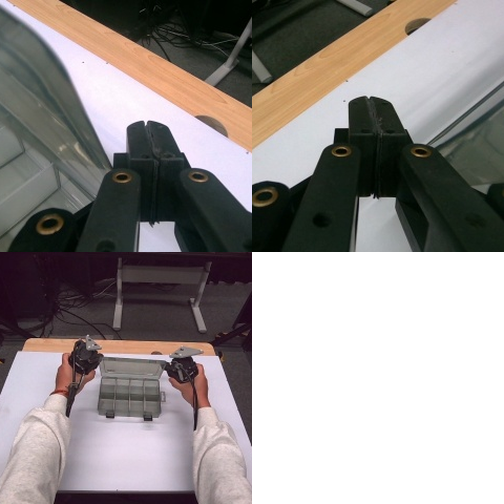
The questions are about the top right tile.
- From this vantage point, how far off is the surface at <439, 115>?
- about 24.2 centimetres
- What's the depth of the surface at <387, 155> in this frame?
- about 8.7 centimetres
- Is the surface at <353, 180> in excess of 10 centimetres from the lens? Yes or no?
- no
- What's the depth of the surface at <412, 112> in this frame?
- about 24.6 centimetres
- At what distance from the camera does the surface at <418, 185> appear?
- about 6.6 centimetres
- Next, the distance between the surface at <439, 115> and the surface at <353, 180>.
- about 19.2 centimetres
